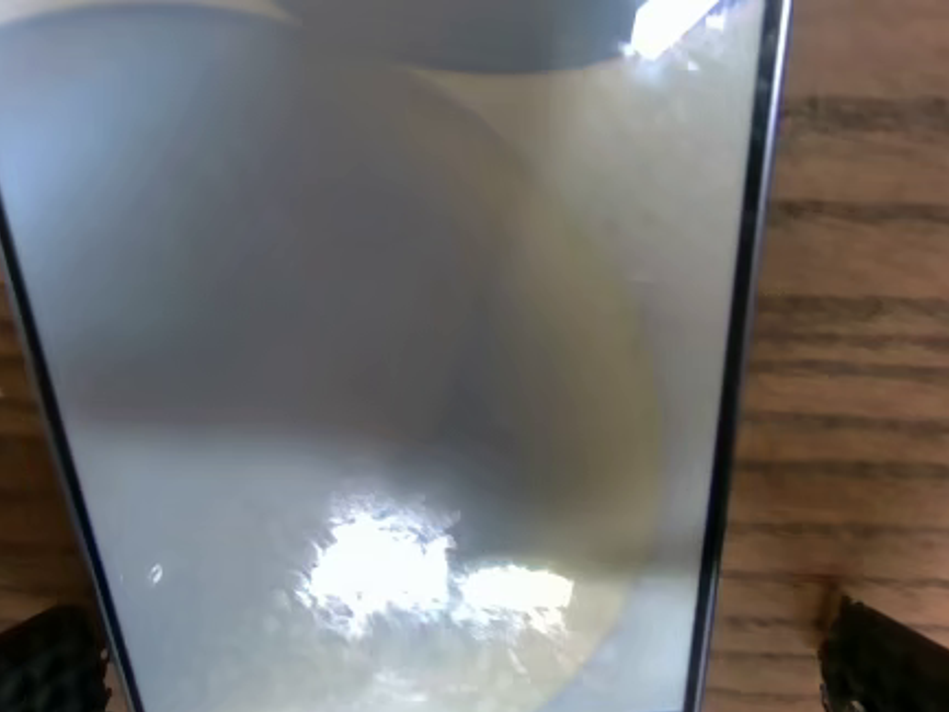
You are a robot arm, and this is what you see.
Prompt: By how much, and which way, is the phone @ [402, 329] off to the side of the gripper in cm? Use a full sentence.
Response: The left-right offset of the phone with respect to the end effector is 0.4 centimeters left.

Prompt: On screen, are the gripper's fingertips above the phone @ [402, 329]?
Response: No.

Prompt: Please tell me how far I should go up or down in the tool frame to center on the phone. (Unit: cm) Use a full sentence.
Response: Looking through the wrist camera, the vertical separation between the gripper's forward line and the phone is 4.4 centimeters up.

